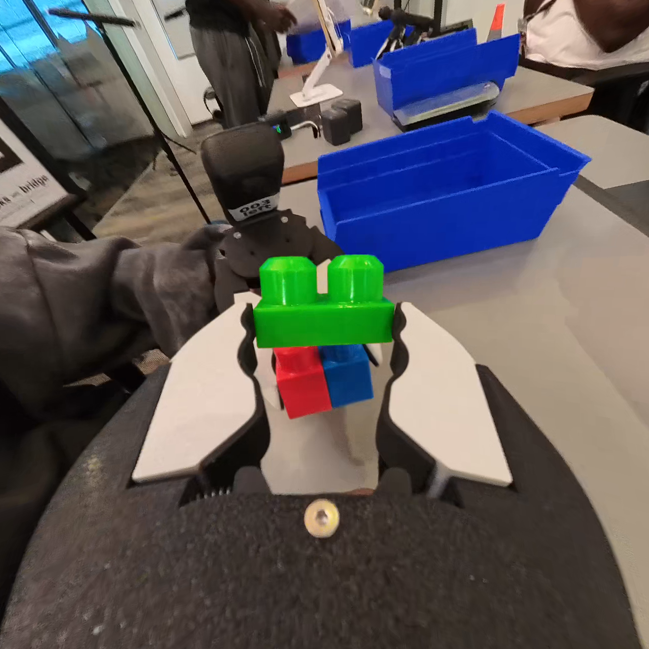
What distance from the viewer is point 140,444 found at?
6.5 cm

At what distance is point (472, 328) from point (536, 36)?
1170 millimetres

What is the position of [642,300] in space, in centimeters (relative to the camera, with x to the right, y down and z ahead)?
(33.7, -2.6, 29.4)

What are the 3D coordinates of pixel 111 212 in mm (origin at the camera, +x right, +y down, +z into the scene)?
(-2150, -1145, 2840)

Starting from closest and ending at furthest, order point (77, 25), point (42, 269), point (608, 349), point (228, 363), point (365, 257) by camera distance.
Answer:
point (228, 363) < point (365, 257) < point (608, 349) < point (42, 269) < point (77, 25)

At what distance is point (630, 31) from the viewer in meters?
0.745

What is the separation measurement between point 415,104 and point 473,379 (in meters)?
0.806

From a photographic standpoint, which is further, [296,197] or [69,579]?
[296,197]

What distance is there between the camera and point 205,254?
13.49 inches

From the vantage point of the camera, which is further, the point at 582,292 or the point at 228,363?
the point at 582,292

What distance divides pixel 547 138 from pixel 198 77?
5.249 meters

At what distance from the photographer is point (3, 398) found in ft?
1.057

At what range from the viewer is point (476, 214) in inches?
13.12

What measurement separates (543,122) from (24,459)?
1053mm

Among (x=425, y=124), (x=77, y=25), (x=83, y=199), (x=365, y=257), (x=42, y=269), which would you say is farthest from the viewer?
(x=77, y=25)

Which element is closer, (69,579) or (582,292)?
(69,579)

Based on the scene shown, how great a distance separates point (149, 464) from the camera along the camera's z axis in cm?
6.1

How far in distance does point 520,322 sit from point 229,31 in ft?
7.113

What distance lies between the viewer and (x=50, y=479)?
32.0cm

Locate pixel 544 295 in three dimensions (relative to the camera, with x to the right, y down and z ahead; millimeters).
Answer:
(255, -35, 322)

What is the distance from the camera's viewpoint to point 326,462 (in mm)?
257

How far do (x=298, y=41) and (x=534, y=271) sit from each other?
175.7 cm

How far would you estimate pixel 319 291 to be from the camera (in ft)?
0.714
